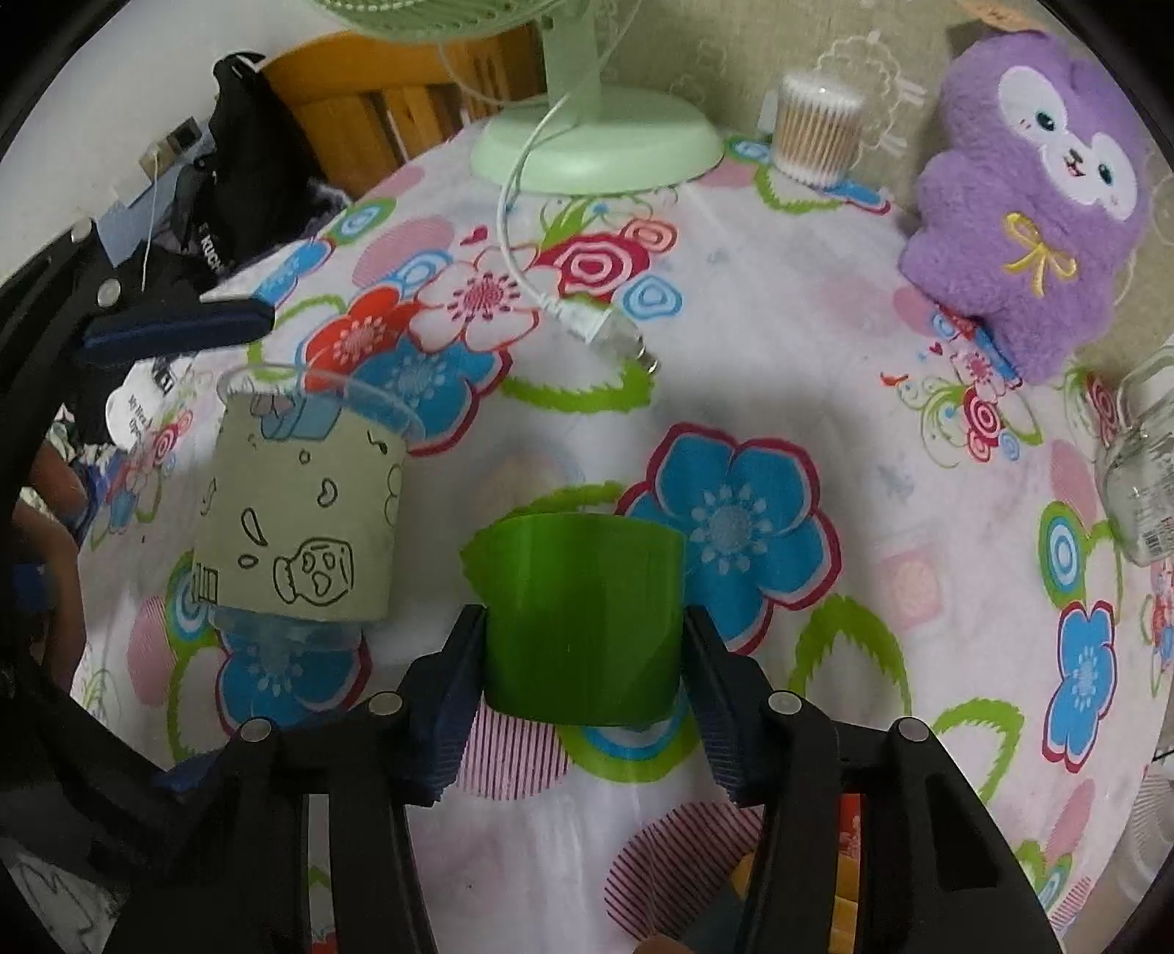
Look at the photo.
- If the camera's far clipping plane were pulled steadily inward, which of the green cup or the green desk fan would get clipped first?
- the green desk fan
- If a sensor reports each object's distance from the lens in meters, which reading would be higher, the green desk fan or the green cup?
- the green desk fan
